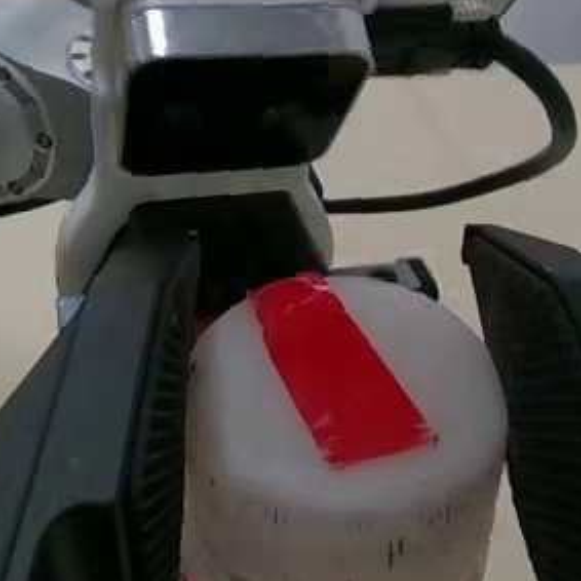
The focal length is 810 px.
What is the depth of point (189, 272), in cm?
8.3
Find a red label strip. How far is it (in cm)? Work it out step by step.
Pixel: (356, 409)
Opposite edges: (292, 401), (372, 348)
Span in pixels = sqrt((372 - 292)^2 + (401 - 348)^2) = 96 px
Physical span: about 1.0 cm
Depth = focal length * physical span / span in pixels = 810 * 1.0 / 96 = 8.4 cm
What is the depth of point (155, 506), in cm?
6.4
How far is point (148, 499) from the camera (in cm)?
6.2
